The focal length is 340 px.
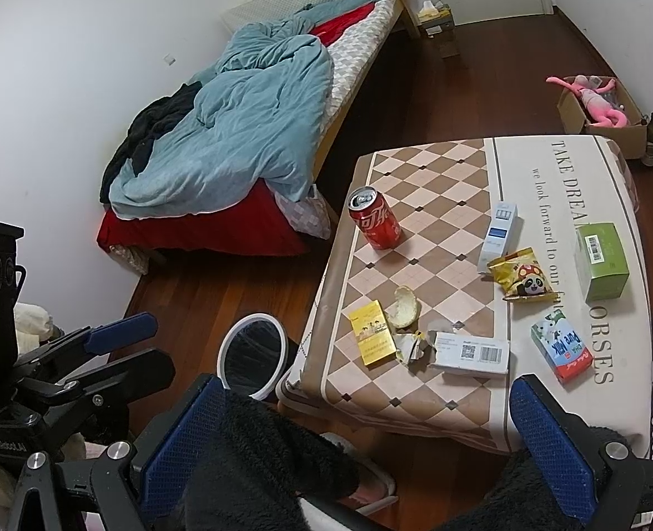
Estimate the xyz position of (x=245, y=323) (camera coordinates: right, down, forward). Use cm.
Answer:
(-23.8, 16.7, 97.6)

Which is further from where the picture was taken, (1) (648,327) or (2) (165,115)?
(2) (165,115)

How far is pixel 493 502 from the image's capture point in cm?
28.9

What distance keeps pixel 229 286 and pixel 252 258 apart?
16.8 centimetres

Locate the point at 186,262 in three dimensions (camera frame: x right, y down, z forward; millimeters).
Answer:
(-829, -23, 1909)

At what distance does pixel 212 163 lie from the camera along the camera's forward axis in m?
1.011

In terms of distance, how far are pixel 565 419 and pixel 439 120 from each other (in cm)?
164.3

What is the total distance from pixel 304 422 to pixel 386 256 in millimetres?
667

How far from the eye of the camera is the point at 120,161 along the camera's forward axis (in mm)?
1756

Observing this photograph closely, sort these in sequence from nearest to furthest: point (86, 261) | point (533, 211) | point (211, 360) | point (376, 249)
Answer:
point (533, 211) < point (376, 249) < point (211, 360) < point (86, 261)

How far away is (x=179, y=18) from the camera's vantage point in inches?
82.82

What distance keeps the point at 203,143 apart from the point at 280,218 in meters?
0.432

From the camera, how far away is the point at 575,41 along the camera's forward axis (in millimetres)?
1346

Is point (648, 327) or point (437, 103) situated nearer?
point (648, 327)

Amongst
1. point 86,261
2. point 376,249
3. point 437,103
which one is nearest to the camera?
point 376,249

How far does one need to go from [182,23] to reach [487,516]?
328.7 cm

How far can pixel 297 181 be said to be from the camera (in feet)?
3.076

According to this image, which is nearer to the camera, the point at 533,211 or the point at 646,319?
the point at 646,319

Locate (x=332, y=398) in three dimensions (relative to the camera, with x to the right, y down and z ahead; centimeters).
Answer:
(0.7, 21.4, 52.6)

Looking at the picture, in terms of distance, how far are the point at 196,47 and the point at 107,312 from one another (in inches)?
84.96

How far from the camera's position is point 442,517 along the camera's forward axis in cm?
64.9

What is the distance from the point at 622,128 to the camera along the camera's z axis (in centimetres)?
72.3

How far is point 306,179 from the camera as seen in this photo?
3.072 feet
